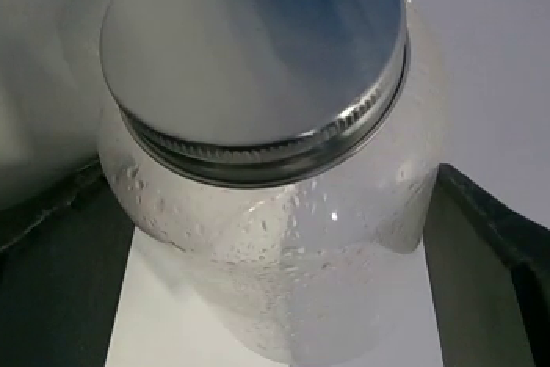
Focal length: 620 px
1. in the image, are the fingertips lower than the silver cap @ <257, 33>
yep
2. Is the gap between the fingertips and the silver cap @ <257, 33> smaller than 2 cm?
nope
